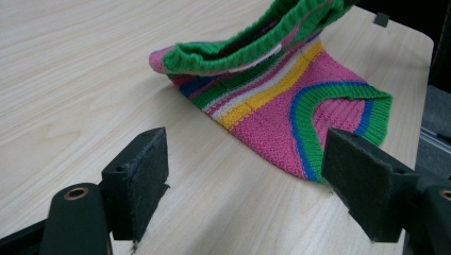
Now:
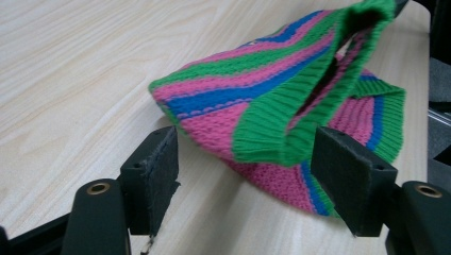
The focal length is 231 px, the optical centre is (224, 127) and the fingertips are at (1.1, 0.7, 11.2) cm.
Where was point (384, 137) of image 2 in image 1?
[370, 128]
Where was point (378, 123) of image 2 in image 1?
[366, 118]
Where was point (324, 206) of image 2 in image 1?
[314, 173]
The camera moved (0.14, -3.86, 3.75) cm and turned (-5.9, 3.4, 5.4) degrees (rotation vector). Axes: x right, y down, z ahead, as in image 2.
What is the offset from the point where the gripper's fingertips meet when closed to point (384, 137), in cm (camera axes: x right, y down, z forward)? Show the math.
In image 1: (370, 128)
Lens distortion: small
Without the rotation = (370, 128) rotated by (5.9, -3.4, -5.4) degrees = (351, 92)
Disparity in y = 92 - 137 = -45 px
Pixels from centre = 92 - 127 = -35 px
Depth = (focal length * move down - pixels from centre * move ahead) / disparity = (231 * (-3.86) - (-35) * 3.75) / (-45) = (-891.66 - (-131.25)) / (-45) = -760.41 / (-45) = 16.9 cm
Right of the camera = (x - centre x) * depth / focal length = (384 - 224) * 16.9 / 231 = 11.7 cm
Down from the camera = (y - centre y) * depth / focal length = (137 - 127) * 16.9 / 231 = 0.7 cm
From the fingertips = (right, down, depth) - fingertips = (11.7, 0.7, 16.9) - (1.1, 0.7, 11.2) = (10.6, 0.0, 5.7) cm
Between the fingers? no
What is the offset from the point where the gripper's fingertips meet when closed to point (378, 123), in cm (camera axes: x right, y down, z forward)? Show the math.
In image 1: (366, 118)
Lens distortion: small
Without the rotation = (366, 118) rotated by (5.9, -3.4, -5.4) degrees = (347, 82)
Disparity in y = 82 - 123 = -41 px
Pixels from centre = 82 - 127 = -45 px
Depth = (focal length * move down - pixels from centre * move ahead) / disparity = (231 * (-3.86) - (-45) * 3.75) / (-41) = (-891.66 - (-168.75)) / (-41) = -722.91 / (-41) = 17.6 cm
Right of the camera = (x - centre x) * depth / focal length = (378 - 224) * 17.6 / 231 = 11.7 cm
Down from the camera = (y - centre y) * depth / focal length = (123 - 127) * 17.6 / 231 = -0.3 cm
From the fingertips = (right, down, depth) - fingertips = (11.7, -0.3, 17.6) - (1.1, 0.7, 11.2) = (10.6, -1.0, 6.4) cm
Between the fingers? no
